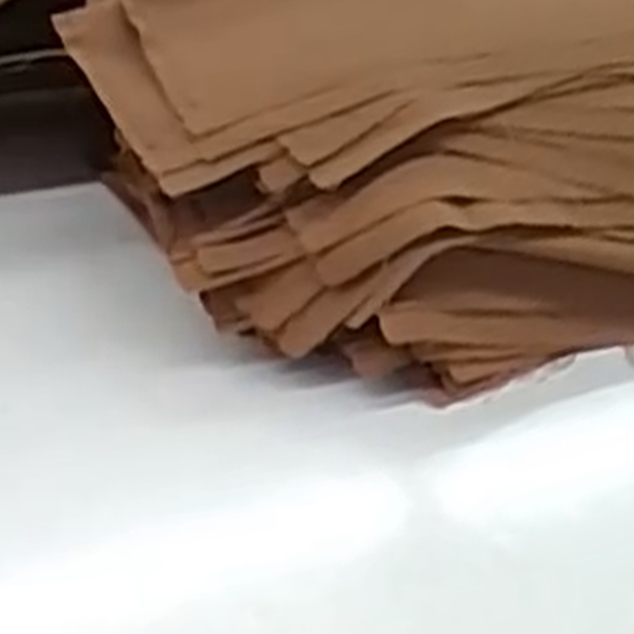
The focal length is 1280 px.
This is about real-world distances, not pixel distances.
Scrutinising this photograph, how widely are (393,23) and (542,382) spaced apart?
14.7 centimetres

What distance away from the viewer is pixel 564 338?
0.477 metres

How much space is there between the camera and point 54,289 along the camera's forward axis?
0.502m

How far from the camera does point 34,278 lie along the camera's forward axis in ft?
1.662

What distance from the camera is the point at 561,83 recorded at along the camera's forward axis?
1.632 feet

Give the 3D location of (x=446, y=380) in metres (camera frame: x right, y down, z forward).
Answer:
(0.046, 0.022, 0.452)

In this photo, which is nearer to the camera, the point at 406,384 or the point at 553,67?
the point at 406,384

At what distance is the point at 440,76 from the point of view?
1.570ft

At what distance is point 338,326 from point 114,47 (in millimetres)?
156

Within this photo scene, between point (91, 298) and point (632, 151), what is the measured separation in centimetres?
21.7

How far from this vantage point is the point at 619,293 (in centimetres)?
48.6

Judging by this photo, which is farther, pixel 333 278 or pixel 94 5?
pixel 94 5

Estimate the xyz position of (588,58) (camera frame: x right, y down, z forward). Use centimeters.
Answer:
(10.7, -10.1, 50.5)

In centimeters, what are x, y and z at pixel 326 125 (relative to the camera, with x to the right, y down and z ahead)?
(0.4, -7.0, 46.9)

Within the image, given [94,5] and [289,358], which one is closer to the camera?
[289,358]

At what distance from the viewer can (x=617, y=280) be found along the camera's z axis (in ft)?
1.591

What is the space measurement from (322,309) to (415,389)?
43 mm

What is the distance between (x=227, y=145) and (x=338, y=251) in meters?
0.058

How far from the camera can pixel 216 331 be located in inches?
18.26

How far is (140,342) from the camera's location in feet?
1.575

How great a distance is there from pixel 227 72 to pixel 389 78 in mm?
60
